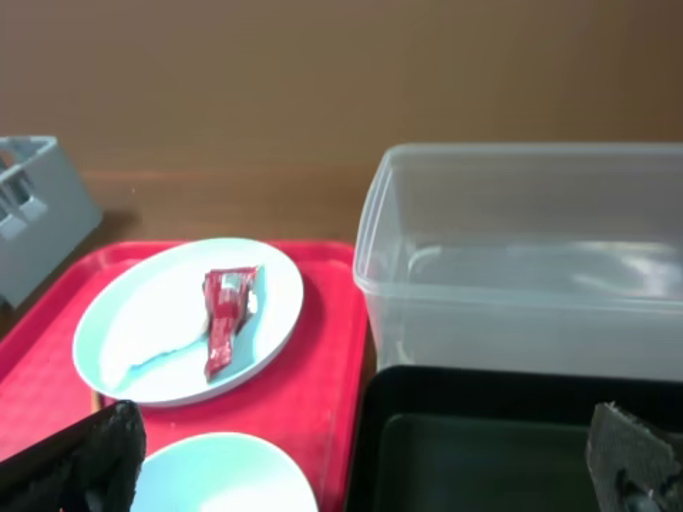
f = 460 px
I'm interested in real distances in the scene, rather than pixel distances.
Straight-line distance, the spot at pixel (330, 185) to the spot at pixel (204, 256): 7.4 inches.
From where the picture was taken, the spot at pixel (114, 380) is about 14.0 inches away.
From the camera's viewpoint, the closer of the spot at pixel (0, 454) and the spot at pixel (204, 256) is the spot at pixel (0, 454).
The distance from the camera to the spot at pixel (330, 185) is 22.5 inches.
The camera sees the spot at pixel (473, 90) at a depth of 21.0 inches.
The spot at pixel (241, 34) lies at roughly 21.1 inches from the camera.
The actual distance between the spot at pixel (114, 380) and the spot at pixel (225, 371) is close to 3.4 inches.
Measured from the camera, the spot at pixel (225, 371) is 13.7 inches away.
